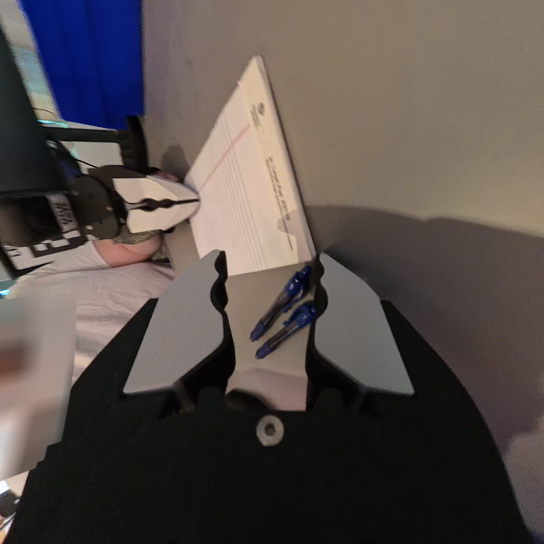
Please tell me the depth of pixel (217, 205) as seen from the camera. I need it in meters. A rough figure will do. 0.24 m.
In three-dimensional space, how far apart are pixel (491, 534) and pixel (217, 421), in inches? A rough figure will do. 2 in.
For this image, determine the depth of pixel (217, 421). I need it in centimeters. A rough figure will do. 5 cm.
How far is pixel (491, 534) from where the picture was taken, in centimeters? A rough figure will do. 4 cm.
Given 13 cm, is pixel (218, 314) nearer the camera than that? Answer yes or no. Yes.
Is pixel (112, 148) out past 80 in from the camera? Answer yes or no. Yes.
